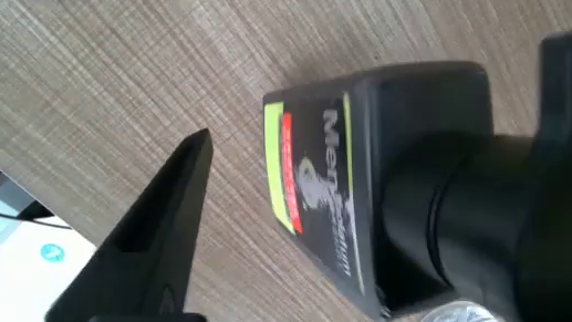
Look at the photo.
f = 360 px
**What's the camera depth reading for pixel (466, 312) (centimeters)?**
21.2 centimeters

**what depth is pixel (209, 259) at
Report lengths in centimeters.**
19.5 centimeters

**How far does pixel (127, 28) lie from the point of view of this shot (centimeters)?**
15.4 centimeters

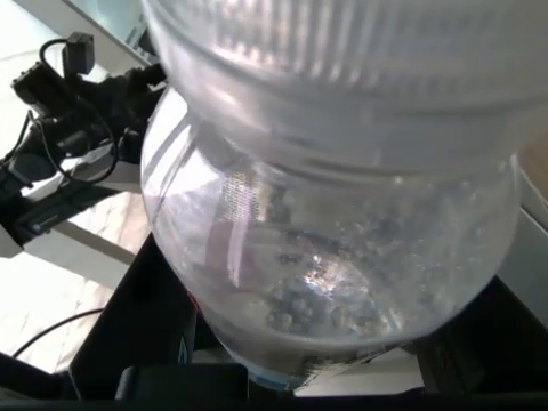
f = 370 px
**What's the camera depth reading for pixel (69, 91) (centimeters)?**
48.0 centimeters

**what depth is pixel (524, 239) at
Report lengths in centimeters.**
108.9 centimeters

**How far does pixel (115, 133) lie from the point of view of this shot (centimeters)?**
49.7 centimeters

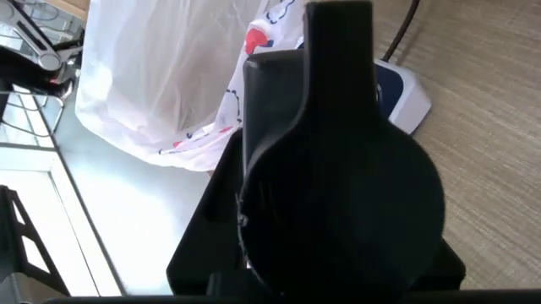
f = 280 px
**What's the camera depth reading for the bag at (161, 76) (centimeters)?**
36.7 centimeters

**what depth is pixel (161, 241) at
Report lengths in centimeters.**
145.9 centimeters

**How far does pixel (47, 106) lie from the point of view of this shot (centimeters)?**
264.0 centimeters

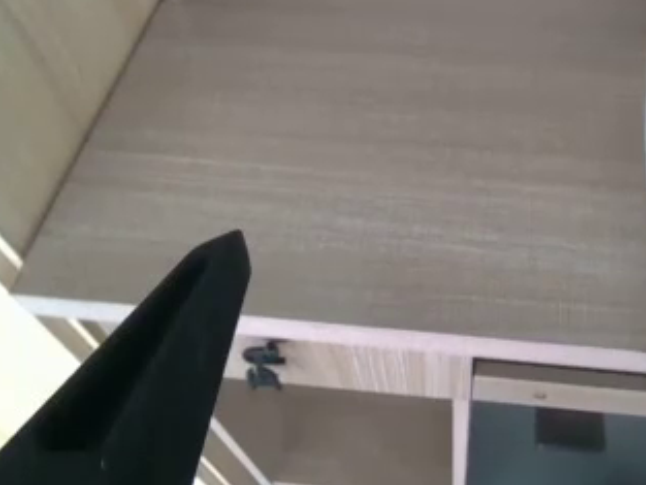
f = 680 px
**What's the camera depth reading for pixel (351, 147) (centimeters)?**
52.4 centimeters

**what depth is pixel (368, 34) at
Report lengths in centimeters.**
60.1 centimeters

**How far does pixel (314, 232) lie from the point of view of this shot (centimeters)?**
48.2 centimeters

